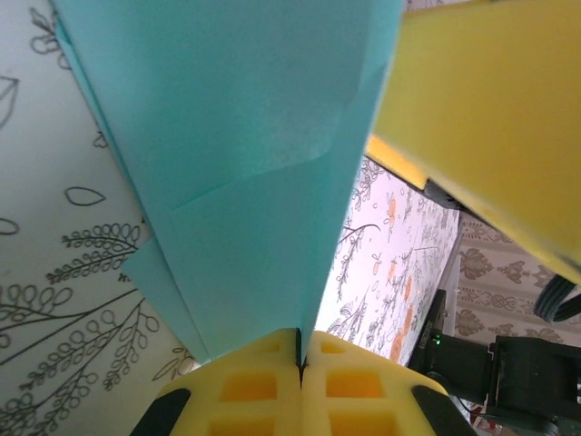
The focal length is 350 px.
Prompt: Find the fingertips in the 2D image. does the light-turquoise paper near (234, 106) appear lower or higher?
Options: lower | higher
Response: higher

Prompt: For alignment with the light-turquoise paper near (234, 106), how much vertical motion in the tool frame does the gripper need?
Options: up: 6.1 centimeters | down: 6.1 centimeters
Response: up: 6.1 centimeters

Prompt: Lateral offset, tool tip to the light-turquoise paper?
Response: left: 1.4 centimeters

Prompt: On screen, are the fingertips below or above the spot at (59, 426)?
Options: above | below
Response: above

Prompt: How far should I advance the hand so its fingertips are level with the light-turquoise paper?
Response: 0.8 centimeters

